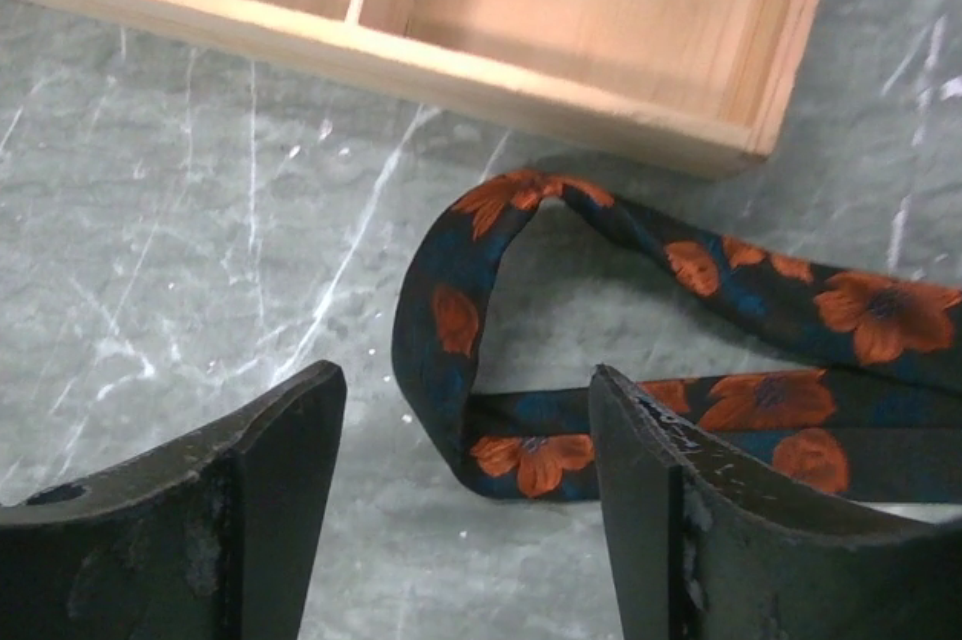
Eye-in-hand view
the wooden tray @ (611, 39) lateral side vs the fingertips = Right
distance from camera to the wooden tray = 8 inches
